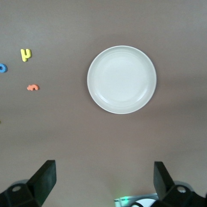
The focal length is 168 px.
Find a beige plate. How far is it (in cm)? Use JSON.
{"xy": [121, 79], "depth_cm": 49.7}
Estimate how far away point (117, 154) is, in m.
0.579
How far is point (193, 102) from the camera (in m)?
0.527
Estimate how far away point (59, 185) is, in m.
0.616
